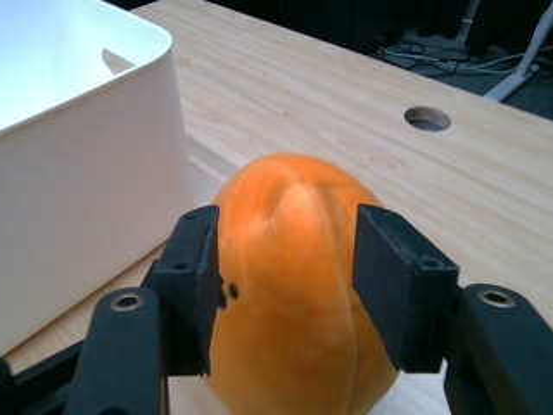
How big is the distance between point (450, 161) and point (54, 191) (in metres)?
0.34

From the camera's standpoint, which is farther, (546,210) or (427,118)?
(427,118)

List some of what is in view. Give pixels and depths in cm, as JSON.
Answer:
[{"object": "orange toy", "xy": [296, 286], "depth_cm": 11.5}]

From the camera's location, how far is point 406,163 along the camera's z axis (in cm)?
37.2

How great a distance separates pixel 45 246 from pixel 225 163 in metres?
0.19

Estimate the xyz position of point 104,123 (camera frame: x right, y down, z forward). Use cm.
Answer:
(-9.1, -4.4, 19.2)

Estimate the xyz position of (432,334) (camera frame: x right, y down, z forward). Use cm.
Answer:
(3.1, 2.5, 7.6)

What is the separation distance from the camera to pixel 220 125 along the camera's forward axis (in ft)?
1.36

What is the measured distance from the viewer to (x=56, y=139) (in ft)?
0.58

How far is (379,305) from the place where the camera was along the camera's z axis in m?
0.09

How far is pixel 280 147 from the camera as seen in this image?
386 millimetres

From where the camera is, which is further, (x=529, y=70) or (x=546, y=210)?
(x=529, y=70)

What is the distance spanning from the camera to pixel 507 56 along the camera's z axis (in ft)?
6.04

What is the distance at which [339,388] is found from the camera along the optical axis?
12.0 cm

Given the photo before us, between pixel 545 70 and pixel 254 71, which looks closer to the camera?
pixel 254 71

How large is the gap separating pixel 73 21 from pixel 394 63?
1817 millimetres

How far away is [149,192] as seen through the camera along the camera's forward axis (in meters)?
0.25
